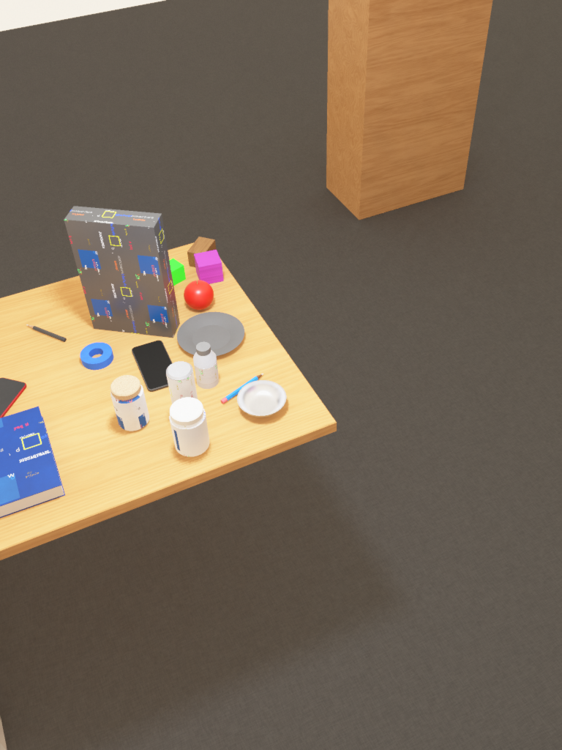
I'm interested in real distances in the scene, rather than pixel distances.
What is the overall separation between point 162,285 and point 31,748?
3.792 feet

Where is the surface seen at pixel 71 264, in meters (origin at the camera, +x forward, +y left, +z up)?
(3.202, 0.894, 0.469)

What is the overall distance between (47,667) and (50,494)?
76.5 cm

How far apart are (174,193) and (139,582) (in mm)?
2069

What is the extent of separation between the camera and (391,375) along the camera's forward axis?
8.746ft

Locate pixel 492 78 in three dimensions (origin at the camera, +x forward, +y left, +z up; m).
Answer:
(4.389, -1.233, 1.734)

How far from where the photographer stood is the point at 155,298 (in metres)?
1.671

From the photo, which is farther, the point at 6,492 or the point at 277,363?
the point at 277,363

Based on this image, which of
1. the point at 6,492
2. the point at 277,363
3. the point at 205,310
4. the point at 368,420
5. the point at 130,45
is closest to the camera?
the point at 6,492

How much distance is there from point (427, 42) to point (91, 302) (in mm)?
1943

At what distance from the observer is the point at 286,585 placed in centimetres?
209.0

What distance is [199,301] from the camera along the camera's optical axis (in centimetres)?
177.5

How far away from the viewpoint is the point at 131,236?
5.125 ft

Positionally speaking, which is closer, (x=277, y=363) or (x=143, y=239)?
(x=143, y=239)

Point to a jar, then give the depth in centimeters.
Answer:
(129, 403), 148.2 centimeters

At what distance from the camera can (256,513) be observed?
7.434 ft

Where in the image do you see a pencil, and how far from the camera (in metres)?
(238, 389), 1.608 metres

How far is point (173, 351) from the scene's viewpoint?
1.713m

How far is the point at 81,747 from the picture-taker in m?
1.801
